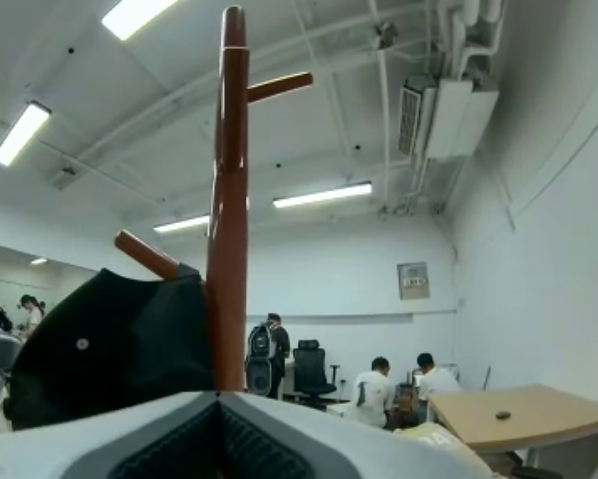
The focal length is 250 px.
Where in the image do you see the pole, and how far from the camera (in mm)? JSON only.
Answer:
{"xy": [231, 171], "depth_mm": 196}

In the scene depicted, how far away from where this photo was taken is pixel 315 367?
3.673 m

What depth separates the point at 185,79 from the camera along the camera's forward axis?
2.130 m

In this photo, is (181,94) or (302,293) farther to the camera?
(302,293)

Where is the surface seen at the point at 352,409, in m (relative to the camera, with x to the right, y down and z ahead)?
(0.635, 1.685, 2.338)

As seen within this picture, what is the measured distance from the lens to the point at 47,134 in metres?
2.115

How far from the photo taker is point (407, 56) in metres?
1.865

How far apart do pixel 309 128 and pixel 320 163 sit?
679 millimetres

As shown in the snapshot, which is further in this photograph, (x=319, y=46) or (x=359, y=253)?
(x=359, y=253)

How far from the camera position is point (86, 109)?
2048mm

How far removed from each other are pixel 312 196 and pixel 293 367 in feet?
8.348

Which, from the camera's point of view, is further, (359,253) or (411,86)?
(359,253)

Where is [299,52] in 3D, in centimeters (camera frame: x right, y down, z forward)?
(9.1, -165.9, 207.4)

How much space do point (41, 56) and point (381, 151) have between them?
4.028 m

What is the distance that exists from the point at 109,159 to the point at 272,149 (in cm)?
215.4

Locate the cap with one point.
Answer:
[108,345]

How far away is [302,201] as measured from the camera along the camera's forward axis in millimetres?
3308

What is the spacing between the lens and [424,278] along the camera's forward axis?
4.007 meters

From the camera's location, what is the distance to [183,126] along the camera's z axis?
104.37 inches
